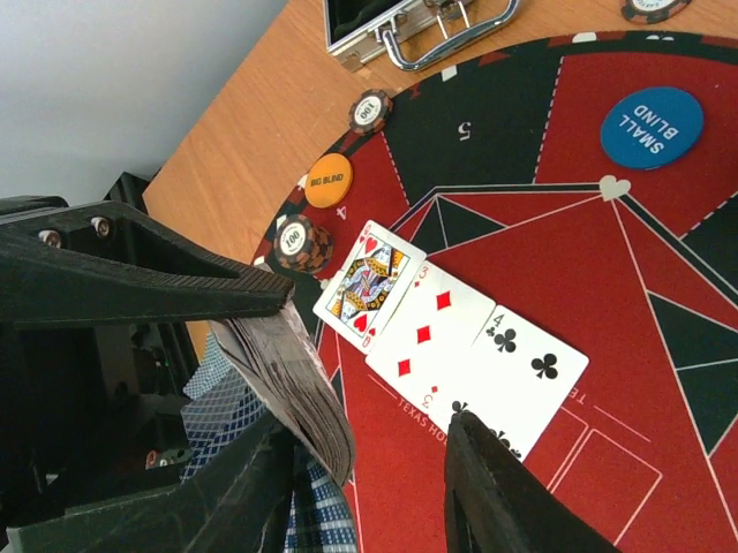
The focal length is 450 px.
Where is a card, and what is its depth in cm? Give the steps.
Location: (360, 300)
Edge pixels: (339, 333), (399, 237)
Size in the image = sqrt((399 - 339)^2 + (333 - 237)^2) = 113 px
Physical size: about 8.5 cm
Distance = focal length * physical size / size in the image = 450 * 8.5 / 113 = 33.8 cm
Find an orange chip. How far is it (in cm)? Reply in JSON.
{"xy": [329, 177], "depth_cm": 38.2}
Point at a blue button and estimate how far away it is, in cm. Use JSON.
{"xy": [654, 126], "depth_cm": 24.9}
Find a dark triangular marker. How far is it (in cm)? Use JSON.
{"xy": [710, 386], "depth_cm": 21.3}
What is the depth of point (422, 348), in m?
0.30
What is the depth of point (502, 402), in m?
0.26
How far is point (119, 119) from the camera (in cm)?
55.9
